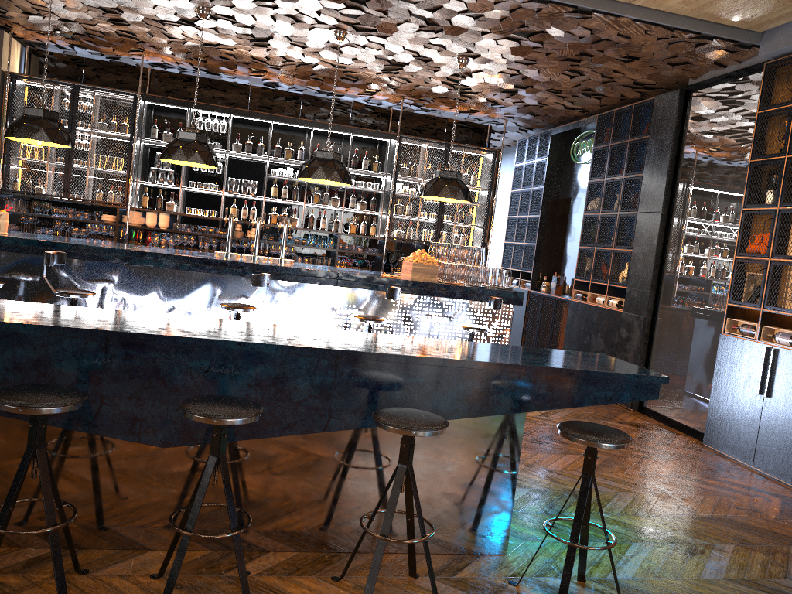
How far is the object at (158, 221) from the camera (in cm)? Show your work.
Endpoints: (145, 220), (170, 220)
Real size ≈ 33.4 cm
Size in pixels = 170 − 145 = 25 px
Focal length ≈ 690 px
Depth = focal length × real size / size in pixels = 690 × 33.4 / 25 = 921.8 cm
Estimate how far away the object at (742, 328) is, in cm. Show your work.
Endpoints: (725, 325), (756, 331)
Real size ≈ 28.2 cm
Size in pixels = √((756 − 725)² + (331 − 325)²) = 32 px
Depth = focal length × real size / size in pixels = 690 × 28.2 / 32 = 608.1 cm
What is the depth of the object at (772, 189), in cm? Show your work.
Endpoints: (774, 173), (769, 205)
Real size ≈ 28.4 cm
Size in pixels = √((774 − 769)² + (205 − 173)²) = 32 px
Depth = focal length × real size / size in pixels = 690 × 28.4 / 32 = 612.4 cm
